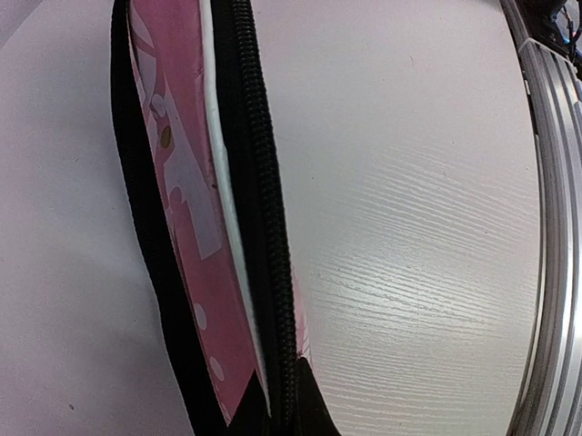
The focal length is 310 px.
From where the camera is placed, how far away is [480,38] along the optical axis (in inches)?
11.21

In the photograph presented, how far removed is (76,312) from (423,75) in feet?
1.179

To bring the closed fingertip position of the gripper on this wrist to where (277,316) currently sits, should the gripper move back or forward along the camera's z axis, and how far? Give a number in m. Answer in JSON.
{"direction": "back", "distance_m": 0.027}

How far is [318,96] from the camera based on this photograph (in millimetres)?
243

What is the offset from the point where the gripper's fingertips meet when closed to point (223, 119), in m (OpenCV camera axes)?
(-0.014, -0.075, -0.023)

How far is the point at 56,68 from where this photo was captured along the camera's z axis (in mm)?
258

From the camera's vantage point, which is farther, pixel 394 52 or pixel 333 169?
pixel 394 52

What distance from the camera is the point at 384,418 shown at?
169mm

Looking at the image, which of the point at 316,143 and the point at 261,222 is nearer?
the point at 261,222

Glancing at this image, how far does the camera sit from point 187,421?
0.547 feet

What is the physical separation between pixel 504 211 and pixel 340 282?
158 mm

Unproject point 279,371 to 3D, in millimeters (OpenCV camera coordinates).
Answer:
(-1, 37, 66)

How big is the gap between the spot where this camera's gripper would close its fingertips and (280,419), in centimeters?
2.9

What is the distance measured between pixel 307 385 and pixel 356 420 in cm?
13.7

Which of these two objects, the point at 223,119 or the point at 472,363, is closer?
the point at 223,119

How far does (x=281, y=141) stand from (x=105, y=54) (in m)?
0.222

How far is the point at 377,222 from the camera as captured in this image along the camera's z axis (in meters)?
0.211

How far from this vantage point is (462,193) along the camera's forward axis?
8.64 inches

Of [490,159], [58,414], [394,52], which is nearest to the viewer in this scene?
[58,414]

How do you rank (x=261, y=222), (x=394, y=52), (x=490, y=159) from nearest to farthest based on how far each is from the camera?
(x=261, y=222), (x=490, y=159), (x=394, y=52)

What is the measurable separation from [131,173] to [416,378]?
25.0cm

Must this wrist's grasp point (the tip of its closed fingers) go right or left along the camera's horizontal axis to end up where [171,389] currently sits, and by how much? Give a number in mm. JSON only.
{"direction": "left", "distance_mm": 73}

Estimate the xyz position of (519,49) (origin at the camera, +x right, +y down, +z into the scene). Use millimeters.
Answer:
(314, -216, 286)

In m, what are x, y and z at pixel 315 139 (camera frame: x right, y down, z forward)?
(0.025, -0.056, 0.230)

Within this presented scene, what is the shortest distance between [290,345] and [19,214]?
0.275 m

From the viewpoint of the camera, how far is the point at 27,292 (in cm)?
18.7

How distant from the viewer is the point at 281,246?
0.068m
